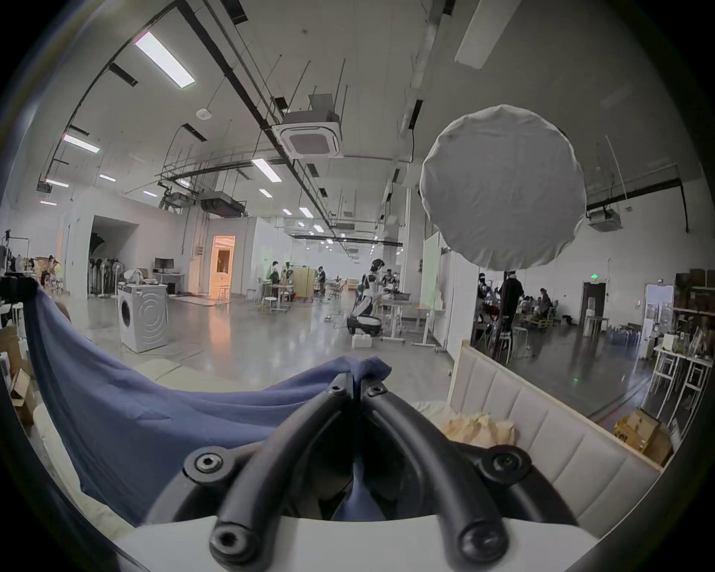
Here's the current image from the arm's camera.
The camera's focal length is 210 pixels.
i need the depth for the spot at pixel (458, 315)
Answer in centimeters. Roughly is fine. Reply in plain English. Answer: I'd say 292 cm.
The spot at pixel (379, 107) and the spot at pixel (319, 260): distance (centimeters)? Roughly is fine. Reply in plain English. Answer: ~545 cm
Is it the spot at pixel (319, 260) or the spot at pixel (291, 336) that's farther from the camera? Reply in plain English. Answer: The spot at pixel (319, 260), I'd say.
The spot at pixel (194, 235) or the spot at pixel (409, 119), farther from camera? Reply in plain English. Answer: The spot at pixel (194, 235).
By how much does the camera's distance to the spot at pixel (379, 107) exceed its distance to the spot at pixel (461, 325) (centimeters)? Roughly is fine. Reply in plain English. Answer: About 104 cm further away.
